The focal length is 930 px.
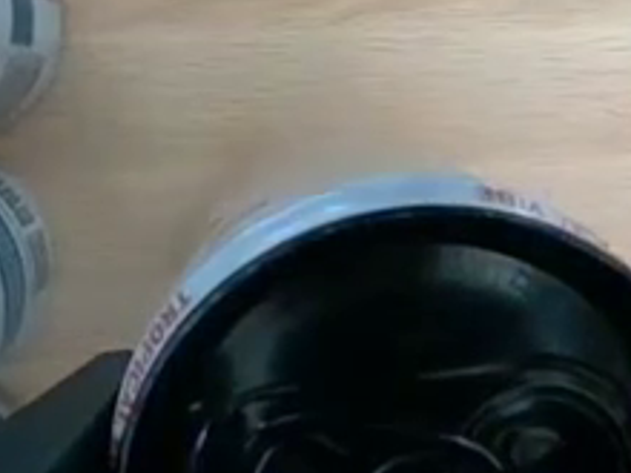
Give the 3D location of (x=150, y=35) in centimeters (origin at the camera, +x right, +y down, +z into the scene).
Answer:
(-4.1, -5.0, 23.1)

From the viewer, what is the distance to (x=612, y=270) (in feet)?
0.271

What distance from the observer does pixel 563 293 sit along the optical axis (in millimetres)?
83

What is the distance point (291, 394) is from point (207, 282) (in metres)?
0.012

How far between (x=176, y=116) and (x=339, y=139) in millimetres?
41

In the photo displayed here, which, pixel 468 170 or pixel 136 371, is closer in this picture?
pixel 136 371

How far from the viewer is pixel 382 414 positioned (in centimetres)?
8.3

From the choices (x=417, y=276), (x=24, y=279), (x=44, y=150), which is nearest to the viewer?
(x=417, y=276)

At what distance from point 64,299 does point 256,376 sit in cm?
16.5

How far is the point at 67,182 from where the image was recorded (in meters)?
0.234

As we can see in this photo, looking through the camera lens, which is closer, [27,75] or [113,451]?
[113,451]

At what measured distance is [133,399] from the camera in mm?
83

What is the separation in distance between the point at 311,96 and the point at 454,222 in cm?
15.8

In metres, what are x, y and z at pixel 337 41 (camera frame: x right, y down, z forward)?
(0.005, -0.048, 0.233)

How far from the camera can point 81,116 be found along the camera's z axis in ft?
0.762

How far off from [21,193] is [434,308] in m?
0.165

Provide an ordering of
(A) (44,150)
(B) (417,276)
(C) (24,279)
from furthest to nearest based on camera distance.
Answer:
(A) (44,150) > (C) (24,279) > (B) (417,276)

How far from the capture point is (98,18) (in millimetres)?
230

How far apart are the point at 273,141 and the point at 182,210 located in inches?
1.14

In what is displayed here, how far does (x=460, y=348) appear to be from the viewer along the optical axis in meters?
0.083

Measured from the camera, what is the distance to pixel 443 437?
84 mm

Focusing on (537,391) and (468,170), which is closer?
(537,391)

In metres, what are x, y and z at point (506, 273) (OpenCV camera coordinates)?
(0.017, 0.003, 0.083)
